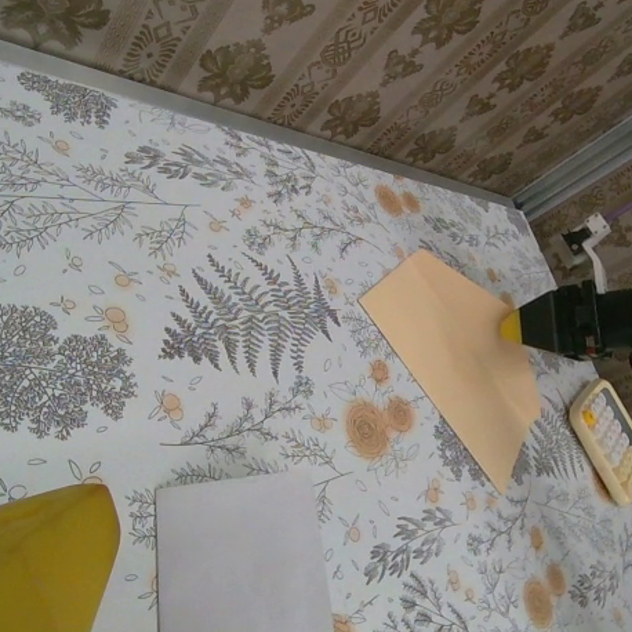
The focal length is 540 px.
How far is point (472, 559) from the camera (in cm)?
42.5
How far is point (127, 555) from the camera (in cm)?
26.1
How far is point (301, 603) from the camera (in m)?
0.28
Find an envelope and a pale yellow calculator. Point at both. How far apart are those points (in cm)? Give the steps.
Envelope: pixel (438, 318), depth ≈ 54.3 cm
Pale yellow calculator: pixel (603, 424), depth ≈ 64.3 cm
Offset across the image ≈ 24.8 cm
Depth offset = 64.3 - 54.3 = 10.0 cm
Straight-line distance = sqrt(offset across the image^2 + depth offset^2) = sqrt(24.8^2 + 10.0^2) = 26.7 cm
